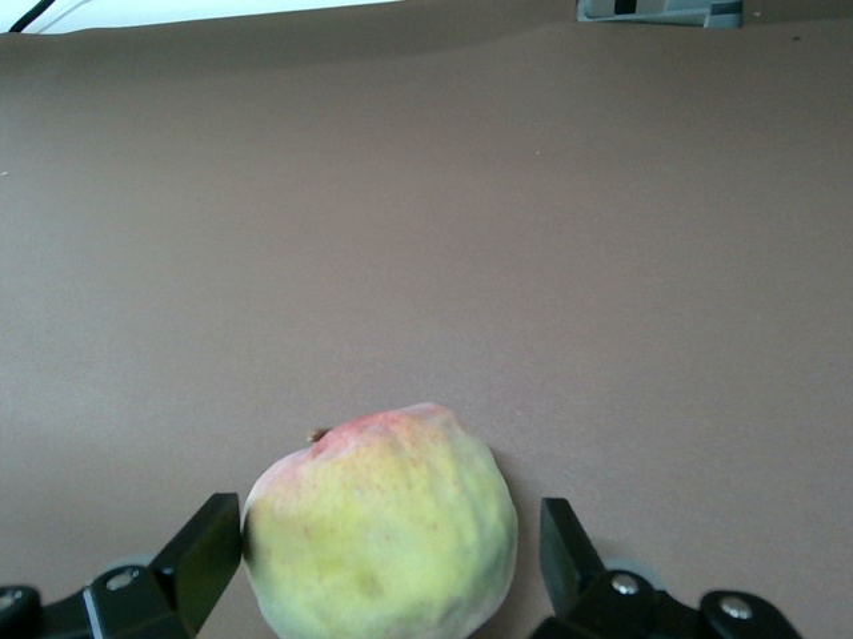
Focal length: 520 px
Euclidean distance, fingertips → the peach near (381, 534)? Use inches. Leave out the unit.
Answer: 1.4
